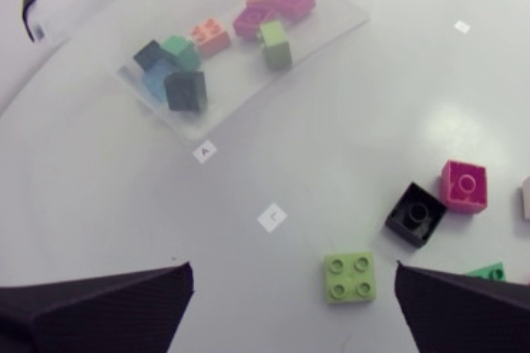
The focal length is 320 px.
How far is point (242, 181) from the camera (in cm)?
25.2
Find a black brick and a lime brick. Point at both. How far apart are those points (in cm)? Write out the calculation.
Black brick: at (416, 214), depth ≈ 21.0 cm
Lime brick: at (348, 276), depth ≈ 19.7 cm
Gap across the image ≈ 6.3 cm
Depth gap = 21.0 - 19.7 = 1.3 cm
Distance = √(gap across the image² + depth gap²) = √(6.3² + 1.3²) = 6.4 cm
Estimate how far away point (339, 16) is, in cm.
26.3
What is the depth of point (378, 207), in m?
0.230
